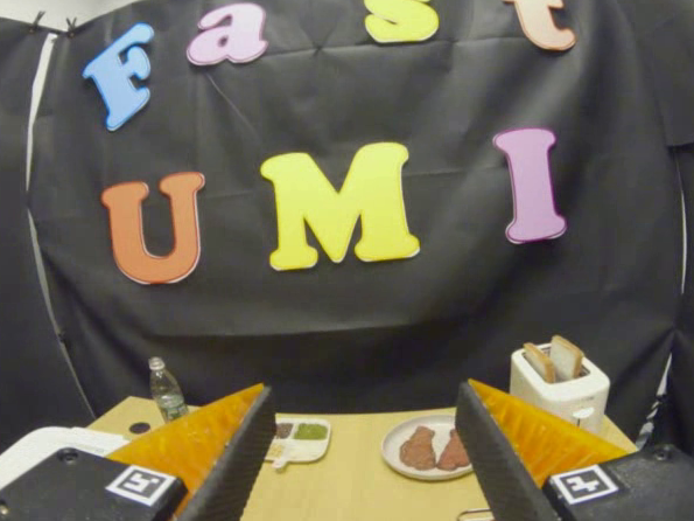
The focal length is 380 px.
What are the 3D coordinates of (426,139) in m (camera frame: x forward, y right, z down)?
(0.845, 0.190, -0.329)

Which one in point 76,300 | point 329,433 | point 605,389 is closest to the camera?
point 605,389

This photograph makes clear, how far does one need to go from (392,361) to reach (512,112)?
769 mm

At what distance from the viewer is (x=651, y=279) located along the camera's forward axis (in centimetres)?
78.0

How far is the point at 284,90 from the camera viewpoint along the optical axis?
0.842 metres

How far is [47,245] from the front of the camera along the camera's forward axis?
0.846 metres

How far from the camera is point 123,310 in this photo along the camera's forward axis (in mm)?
883

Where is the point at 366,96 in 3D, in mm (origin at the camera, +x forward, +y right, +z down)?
(840, 46, -456)

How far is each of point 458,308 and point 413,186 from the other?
34.8cm

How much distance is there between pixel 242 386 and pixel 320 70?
3.095 feet

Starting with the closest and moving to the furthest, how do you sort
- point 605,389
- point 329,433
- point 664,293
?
point 605,389
point 329,433
point 664,293

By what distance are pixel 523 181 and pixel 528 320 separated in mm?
391

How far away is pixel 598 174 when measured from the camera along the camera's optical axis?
78.9 cm

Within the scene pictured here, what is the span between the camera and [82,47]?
0.792 metres

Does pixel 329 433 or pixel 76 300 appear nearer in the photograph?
pixel 329 433

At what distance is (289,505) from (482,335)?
2.041 ft

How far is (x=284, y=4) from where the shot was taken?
0.813m

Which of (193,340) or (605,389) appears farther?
(193,340)

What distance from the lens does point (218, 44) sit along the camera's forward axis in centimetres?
82.8

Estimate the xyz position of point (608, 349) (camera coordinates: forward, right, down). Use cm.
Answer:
(81.9, 71.1, 28.8)

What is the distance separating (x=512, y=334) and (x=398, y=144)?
1.980ft

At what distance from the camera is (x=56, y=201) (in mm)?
833
